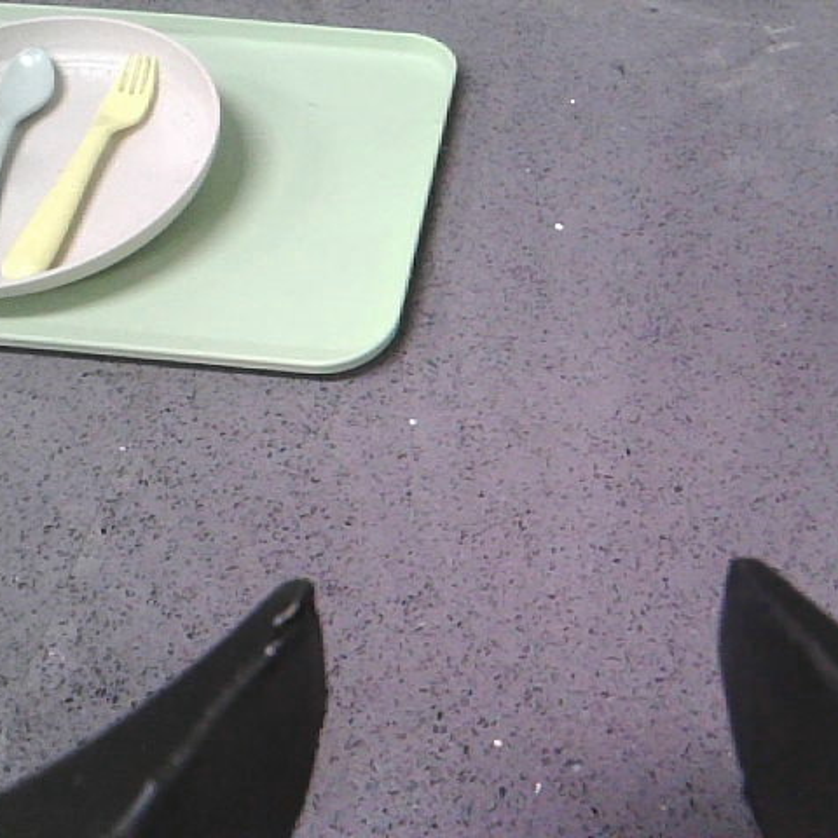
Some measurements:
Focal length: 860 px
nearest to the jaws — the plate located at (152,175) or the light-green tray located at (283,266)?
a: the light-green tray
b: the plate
a
